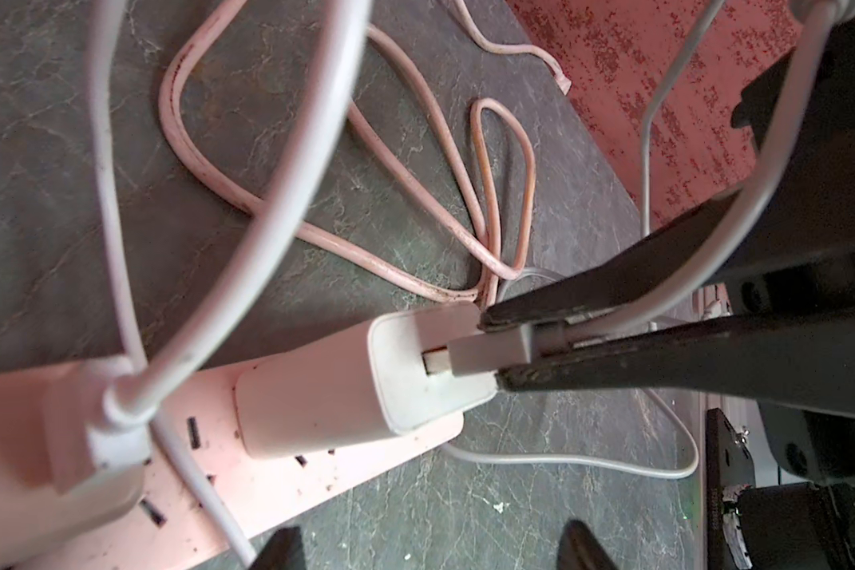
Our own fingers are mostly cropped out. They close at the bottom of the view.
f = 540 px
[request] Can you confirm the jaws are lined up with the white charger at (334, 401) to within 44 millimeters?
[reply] Yep
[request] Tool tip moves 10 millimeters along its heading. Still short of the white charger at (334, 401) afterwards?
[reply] Yep
